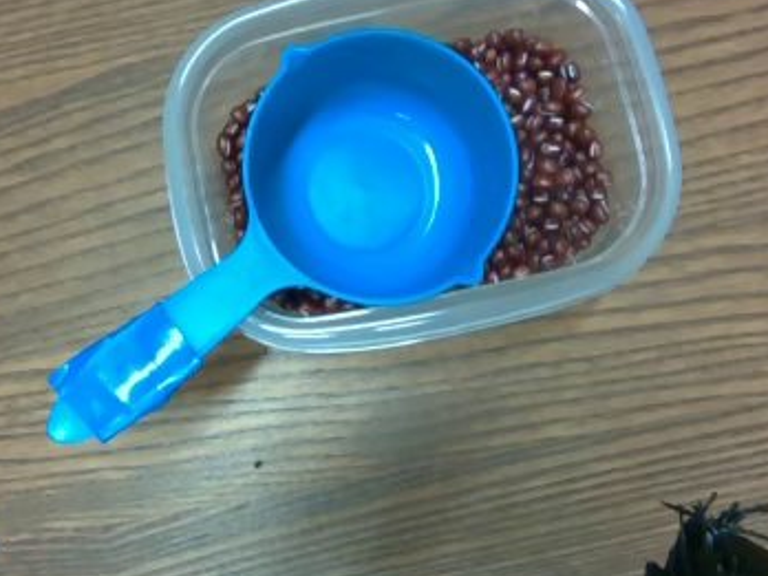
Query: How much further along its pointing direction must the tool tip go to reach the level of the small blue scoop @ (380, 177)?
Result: Ignoring sideways offset, the small blue scoop @ (380, 177) is ahead of the fingertips along the gripper's axis by 18.5 centimetres.
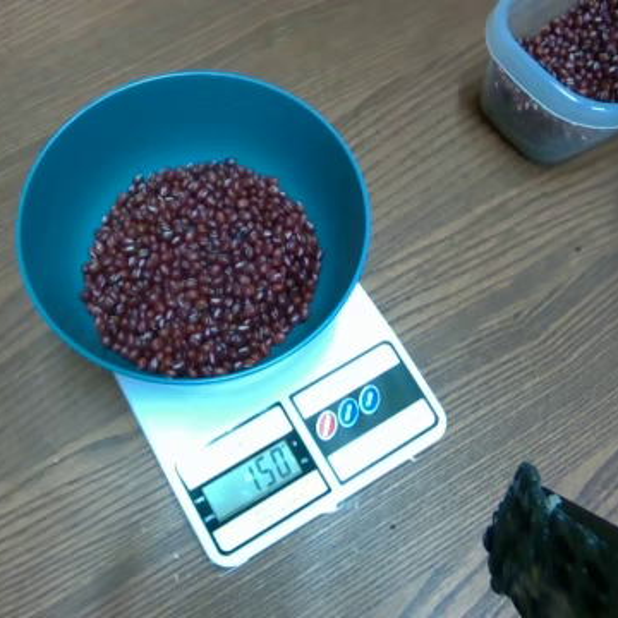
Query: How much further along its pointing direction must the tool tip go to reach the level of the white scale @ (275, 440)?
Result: Ignoring sideways offset, the white scale @ (275, 440) is ahead of the fingertips along the gripper's axis by 17.4 centimetres.
